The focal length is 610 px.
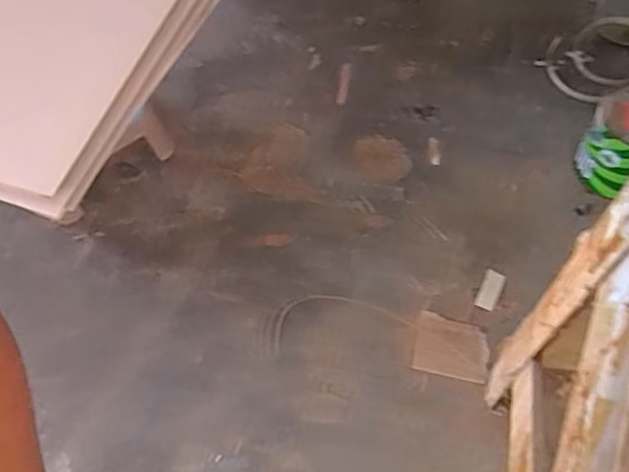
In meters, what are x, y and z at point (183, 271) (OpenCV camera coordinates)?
(-0.315, 0.085, 1.466)

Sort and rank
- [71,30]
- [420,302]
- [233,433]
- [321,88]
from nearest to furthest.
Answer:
1. [233,433]
2. [420,302]
3. [71,30]
4. [321,88]

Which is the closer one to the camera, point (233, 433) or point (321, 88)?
point (233, 433)

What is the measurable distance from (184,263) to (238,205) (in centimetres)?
20.7

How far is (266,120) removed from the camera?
170.6 centimetres

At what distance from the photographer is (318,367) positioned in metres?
1.34

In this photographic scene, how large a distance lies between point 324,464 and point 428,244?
0.58 m

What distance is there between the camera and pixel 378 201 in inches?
61.41

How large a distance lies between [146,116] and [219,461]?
0.88m

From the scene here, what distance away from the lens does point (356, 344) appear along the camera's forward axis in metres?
1.37

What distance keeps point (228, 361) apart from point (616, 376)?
926 mm

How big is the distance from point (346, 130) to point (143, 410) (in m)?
0.88

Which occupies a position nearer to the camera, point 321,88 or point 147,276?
point 147,276

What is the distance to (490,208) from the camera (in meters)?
1.54

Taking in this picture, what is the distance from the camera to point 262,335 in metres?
1.38

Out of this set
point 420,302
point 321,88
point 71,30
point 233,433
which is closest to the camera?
point 233,433

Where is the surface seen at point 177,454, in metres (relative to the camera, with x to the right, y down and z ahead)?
(-0.280, 0.445, 1.248)

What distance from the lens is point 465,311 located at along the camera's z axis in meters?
1.40

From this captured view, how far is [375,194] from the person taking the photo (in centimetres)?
156.5

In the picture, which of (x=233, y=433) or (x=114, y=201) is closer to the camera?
(x=233, y=433)

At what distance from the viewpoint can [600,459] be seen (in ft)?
1.66

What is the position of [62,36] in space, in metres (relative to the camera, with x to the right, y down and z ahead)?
(-0.646, -0.513, 1.570)

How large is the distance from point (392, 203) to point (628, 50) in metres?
0.89
